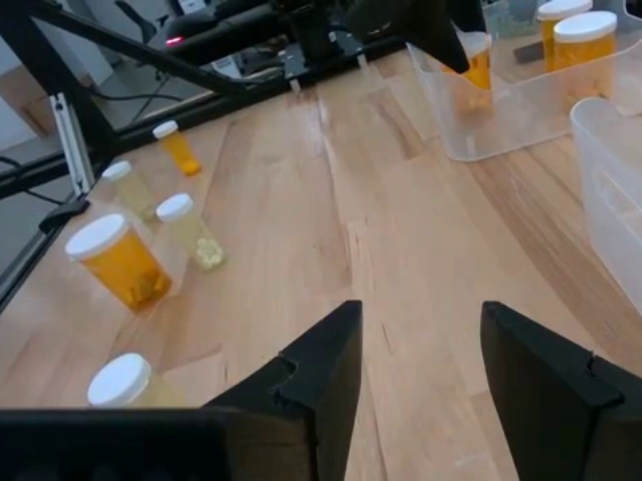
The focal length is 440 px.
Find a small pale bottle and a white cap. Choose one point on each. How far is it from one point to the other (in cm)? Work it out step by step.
Small pale bottle: at (177, 213), depth ≈ 32.0 cm
White cap: at (119, 381), depth ≈ 19.4 cm
Offset in the image plane ≈ 9.1 cm
Depth offset = 32.0 − 19.4 = 12.6 cm
Distance = √(offset in the image plane² + depth offset²) = √(9.1² + 12.6²) = 15.5 cm
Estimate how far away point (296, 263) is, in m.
0.328
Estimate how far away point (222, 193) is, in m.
0.463
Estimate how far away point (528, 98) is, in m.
0.327
